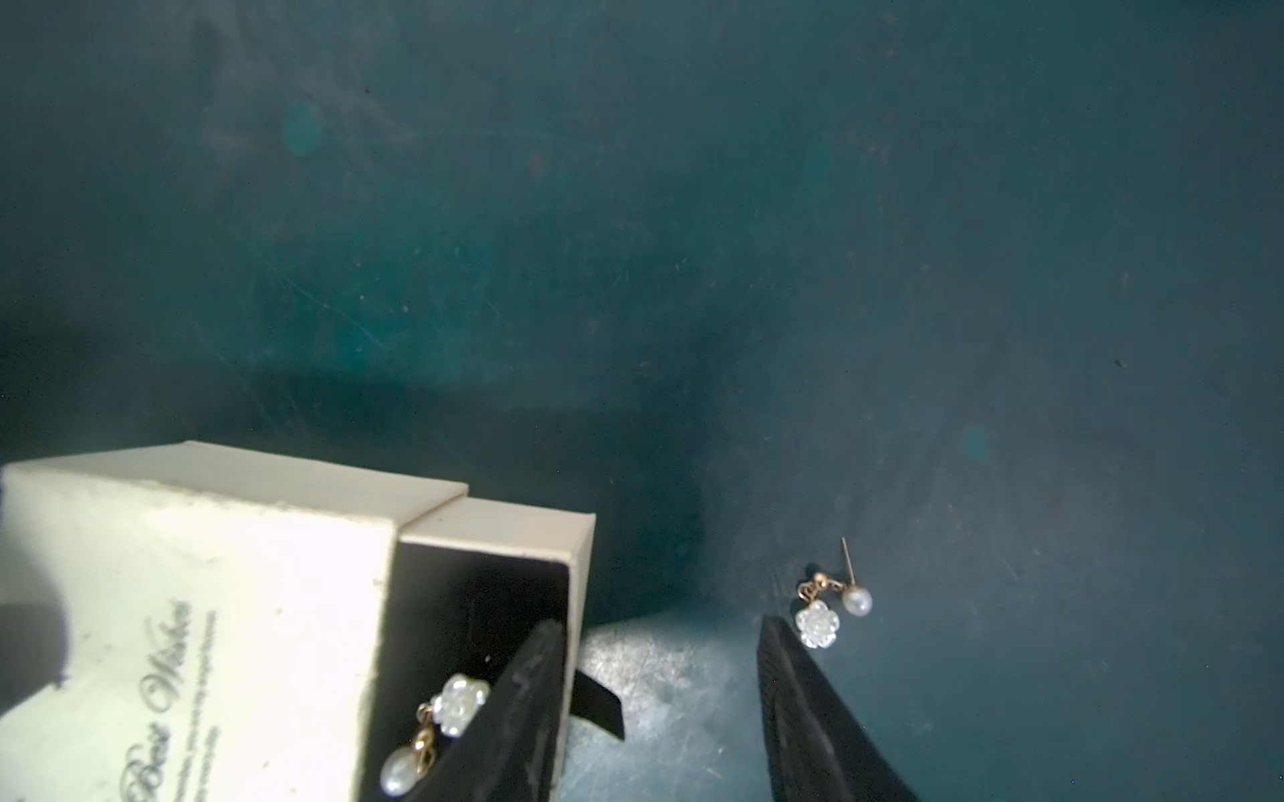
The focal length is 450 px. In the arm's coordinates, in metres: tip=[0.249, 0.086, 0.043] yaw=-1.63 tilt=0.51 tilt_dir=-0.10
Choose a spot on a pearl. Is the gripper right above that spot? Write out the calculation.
Pearl: at (398, 775)
Where the gripper would land: (643, 588)
Gap right in the picture ≈ -0.054 m
Gap up in the picture ≈ -0.025 m
Picture right, in the arm's axes = (cos(yaw), sin(yaw)) = (cos(-1.63), sin(-1.63)) = (-0.059, -0.998)
Picture up, in the arm's axes = (-sin(yaw), cos(yaw)) = (0.998, -0.059)
Move = gap right × picture right + gap up × picture up = -0.054 × (-0.059, -0.998) + (-0.025) × (0.998, -0.059) = (-0.022, 0.055) m
New position = tip + move = (0.249, 0.086) + (-0.022, 0.055) = (0.227, 0.141) m
Length of the move = √((-0.022)² + 0.055²) = 0.059 m
Lined up (within 0.02 m)? 0.059 ≥ 0.02, so no
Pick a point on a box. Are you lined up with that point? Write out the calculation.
Box: at (274, 594)
Where the gripper would land: (643, 588)
Gap right in the picture ≈ -0.076 m
Gap up in the picture ≈ 0.013 m
Picture right, in the arm's axes = (cos(yaw), sin(yaw)) = (cos(-1.63), sin(-1.63)) = (-0.059, -0.998)
Picture up, in the arm's axes = (-sin(yaw), cos(yaw)) = (0.998, -0.059)
Move = gap right × picture right + gap up × picture up = -0.076 × (-0.059, -0.998) + 0.013 × (0.998, -0.059) = (0.017, 0.075) m
New position = tip + move = (0.249, 0.086) + (0.017, 0.075) = (0.266, 0.161) m
Length of the move = √(0.017² + 0.075²) = 0.077 m
Lined up (within 0.02 m)? 0.077 ≥ 0.02, so no
